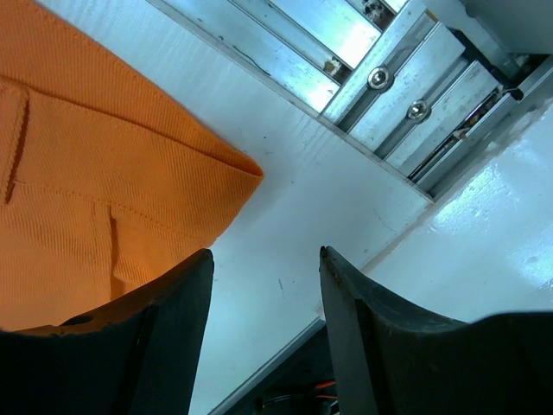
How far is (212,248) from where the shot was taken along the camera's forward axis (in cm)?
20.3

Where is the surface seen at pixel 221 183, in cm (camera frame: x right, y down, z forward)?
(-2.8, -1.3, 17.1)

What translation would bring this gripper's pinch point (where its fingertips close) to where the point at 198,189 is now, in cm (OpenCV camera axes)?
(-3.5, -2.9, 2.1)

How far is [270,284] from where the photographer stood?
0.741 feet

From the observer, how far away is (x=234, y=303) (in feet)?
0.762

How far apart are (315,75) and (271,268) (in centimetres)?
11.8

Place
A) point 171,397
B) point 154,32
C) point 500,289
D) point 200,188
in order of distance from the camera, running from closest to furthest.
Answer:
1. point 171,397
2. point 154,32
3. point 200,188
4. point 500,289

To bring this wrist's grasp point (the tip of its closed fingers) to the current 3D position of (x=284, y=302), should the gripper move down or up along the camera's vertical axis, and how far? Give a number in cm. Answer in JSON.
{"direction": "down", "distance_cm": 4.5}

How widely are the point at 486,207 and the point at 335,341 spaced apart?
147mm

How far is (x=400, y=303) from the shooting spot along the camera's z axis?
84 millimetres

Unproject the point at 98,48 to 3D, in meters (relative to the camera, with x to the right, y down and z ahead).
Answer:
(-0.073, -0.066, 0.137)

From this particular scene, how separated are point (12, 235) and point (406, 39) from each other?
0.222 m

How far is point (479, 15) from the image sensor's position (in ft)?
0.553

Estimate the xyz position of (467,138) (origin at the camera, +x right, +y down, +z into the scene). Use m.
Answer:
(0.107, -0.040, 0.192)

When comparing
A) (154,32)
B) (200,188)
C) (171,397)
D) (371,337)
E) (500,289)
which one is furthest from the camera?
(500,289)

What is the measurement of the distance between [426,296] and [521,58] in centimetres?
15.8

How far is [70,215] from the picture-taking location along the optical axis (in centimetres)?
17.4

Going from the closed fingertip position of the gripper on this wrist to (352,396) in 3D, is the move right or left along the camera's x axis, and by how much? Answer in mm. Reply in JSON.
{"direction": "right", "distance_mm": 24}

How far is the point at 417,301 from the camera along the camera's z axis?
9.58 inches

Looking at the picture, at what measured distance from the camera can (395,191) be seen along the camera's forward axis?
0.195 meters

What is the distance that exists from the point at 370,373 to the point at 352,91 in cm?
14.0

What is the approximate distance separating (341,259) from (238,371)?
19.9cm

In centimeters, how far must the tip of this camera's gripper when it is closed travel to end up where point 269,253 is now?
6.2

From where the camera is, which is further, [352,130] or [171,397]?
[352,130]

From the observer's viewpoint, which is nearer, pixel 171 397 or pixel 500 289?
pixel 171 397

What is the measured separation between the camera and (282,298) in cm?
23.5
